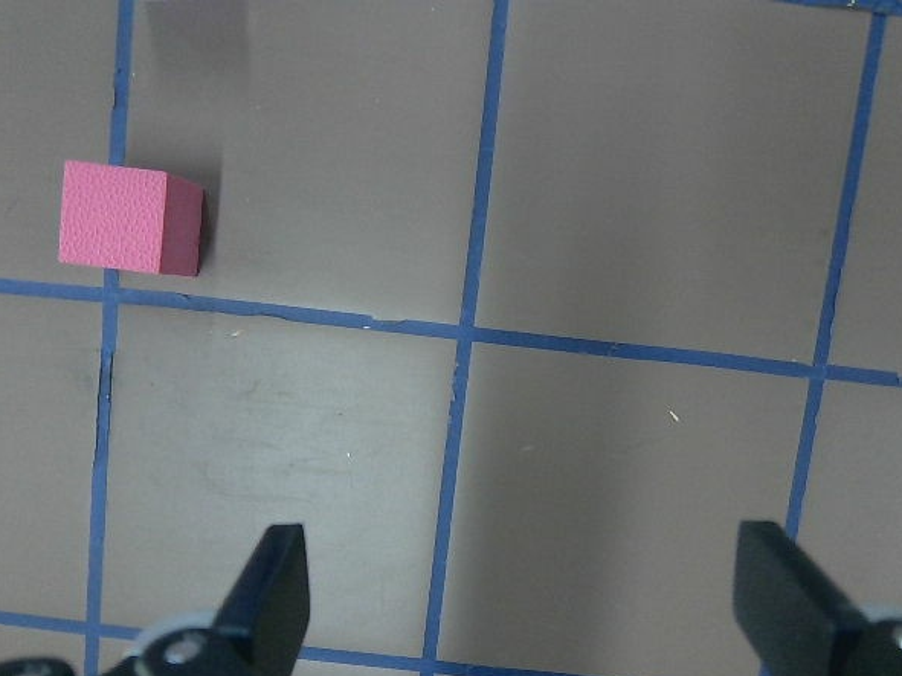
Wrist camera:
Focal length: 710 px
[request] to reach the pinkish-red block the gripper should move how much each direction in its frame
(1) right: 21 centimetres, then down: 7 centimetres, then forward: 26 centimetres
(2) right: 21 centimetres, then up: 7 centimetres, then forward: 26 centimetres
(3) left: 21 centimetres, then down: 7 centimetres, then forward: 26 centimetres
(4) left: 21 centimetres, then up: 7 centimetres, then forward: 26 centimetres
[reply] 4
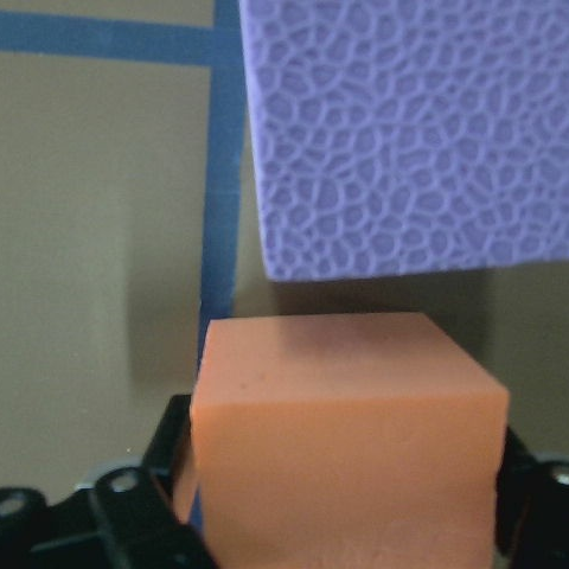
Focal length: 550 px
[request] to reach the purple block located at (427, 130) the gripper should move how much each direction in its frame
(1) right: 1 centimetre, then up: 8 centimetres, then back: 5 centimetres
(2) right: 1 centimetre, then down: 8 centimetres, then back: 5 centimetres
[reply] 1
